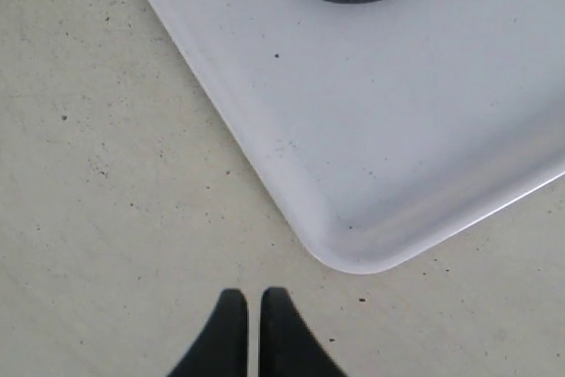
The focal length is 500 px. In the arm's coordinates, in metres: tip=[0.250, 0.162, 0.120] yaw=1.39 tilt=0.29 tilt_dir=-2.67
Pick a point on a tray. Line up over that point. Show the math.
Tray: at (392, 120)
Going straight down, the gripper lands at: (295, 227)
Gap right in the picture ~ 0.042 m
Gap up in the picture ~ 0.051 m
Picture right, in the arm's axes = (cos(yaw), sin(yaw)) = (cos(1.39), sin(1.39)) = (0.180, 0.984)
Picture up, in the arm's axes = (-sin(yaw), cos(yaw)) = (-0.984, 0.180)
Move = gap right * picture right + gap up * picture up = 0.042 * (0.180, 0.984) + 0.051 * (-0.984, 0.180) = (-0.043, 0.051) m
New position = tip + move = (0.250, 0.162) + (-0.043, 0.051) = (0.207, 0.213) m
Distance to move = sqrt((-0.043)**2 + 0.051**2) = 0.067 m
Lined up before the move (within 0.02 m)? 0.067 >= 0.02, so no
